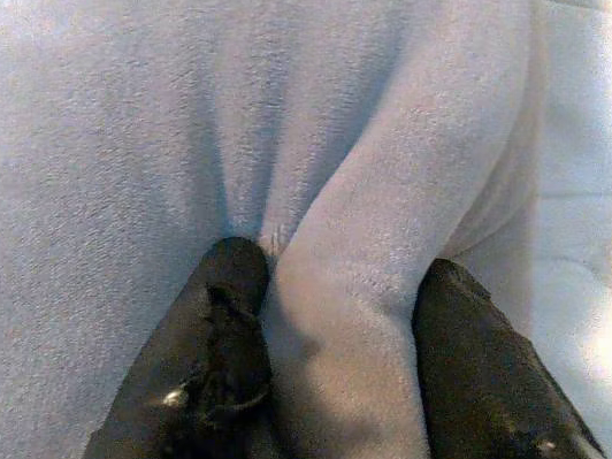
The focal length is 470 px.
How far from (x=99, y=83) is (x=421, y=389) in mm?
78

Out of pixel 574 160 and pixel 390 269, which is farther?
pixel 574 160

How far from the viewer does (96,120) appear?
0.284 ft

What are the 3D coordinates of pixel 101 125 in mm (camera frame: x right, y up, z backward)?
(-38, 19, -87)

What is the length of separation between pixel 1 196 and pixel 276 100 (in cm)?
5.5

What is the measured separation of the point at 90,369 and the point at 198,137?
4.6 centimetres

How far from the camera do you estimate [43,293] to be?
8.1 centimetres

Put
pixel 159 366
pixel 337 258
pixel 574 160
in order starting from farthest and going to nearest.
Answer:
pixel 574 160 > pixel 337 258 > pixel 159 366

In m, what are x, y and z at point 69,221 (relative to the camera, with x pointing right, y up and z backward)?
(-0.044, 0.001, -0.085)

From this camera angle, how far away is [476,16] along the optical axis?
0.088 m

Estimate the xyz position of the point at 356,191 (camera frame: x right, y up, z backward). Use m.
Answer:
(0.009, 0.007, -0.087)

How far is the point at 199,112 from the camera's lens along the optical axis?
90mm

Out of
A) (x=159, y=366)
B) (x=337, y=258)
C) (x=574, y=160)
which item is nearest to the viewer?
(x=159, y=366)

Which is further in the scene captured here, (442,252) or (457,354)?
(442,252)

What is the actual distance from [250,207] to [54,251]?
0.037 m

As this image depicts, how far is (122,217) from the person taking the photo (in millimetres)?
87

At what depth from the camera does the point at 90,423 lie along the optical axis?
0.245 ft

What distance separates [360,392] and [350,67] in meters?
0.058

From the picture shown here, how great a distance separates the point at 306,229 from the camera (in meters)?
0.090

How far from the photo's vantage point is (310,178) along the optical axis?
93 mm

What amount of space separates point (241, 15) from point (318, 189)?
36mm

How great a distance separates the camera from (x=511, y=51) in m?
0.089
